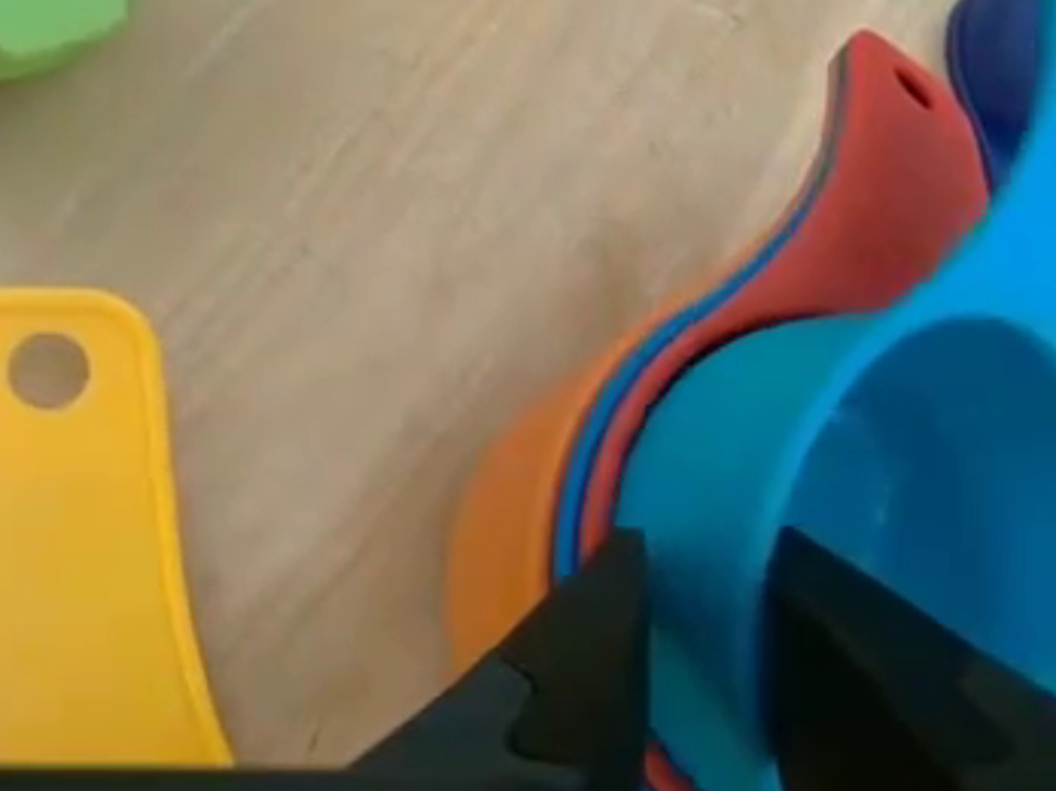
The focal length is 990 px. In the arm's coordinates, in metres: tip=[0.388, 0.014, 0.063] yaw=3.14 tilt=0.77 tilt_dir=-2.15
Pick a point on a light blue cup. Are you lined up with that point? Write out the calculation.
Light blue cup: at (960, 466)
Spot straight below the gripper: (696, 564)
Offset right in the image ≈ 0.054 m
Offset up in the image ≈ 0.018 m
Image right, in the arm's axes = (cos(yaw), sin(yaw)) = (cos(3.14), sin(3.14)) = (-1.000, 0.002)
Image up, in the arm's axes = (-sin(yaw), cos(yaw)) = (-0.002, -1.000)
Move = offset right × image right + offset up × image up = 0.054 × (-1.000, 0.002) + 0.018 × (-0.002, -1.000) = (-0.054, -0.018) m
New position = tip + move = (0.388, 0.014) + (-0.054, -0.018) = (0.334, -0.004) m
Distance to move = √((-0.054)² + (-0.018)²) = 0.057 m
Lined up (within 0.02 m)? 0.057 ≥ 0.02, so no
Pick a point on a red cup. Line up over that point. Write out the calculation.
Red cup: at (859, 165)
Spot straight below the gripper: (696, 564)
Offset right in the image ≈ 0.039 m
Offset up in the image ≈ 0.064 m
Image right, in the arm's axes = (cos(yaw), sin(yaw)) = (cos(3.14), sin(3.14)) = (-1.000, 0.002)
Image up, in the arm's axes = (-sin(yaw), cos(yaw)) = (-0.002, -1.000)
Move = offset right × image right + offset up × image up = 0.039 × (-1.000, 0.002) + 0.064 × (-0.002, -1.000) = (-0.039, -0.064) m
New position = tip + move = (0.388, 0.014) + (-0.039, -0.064) = (0.349, -0.050) m
Distance to move = √((-0.039)² + (-0.064)²) = 0.075 m
Lined up already (within 0.02 m)? 0.075 ≥ 0.02, so no
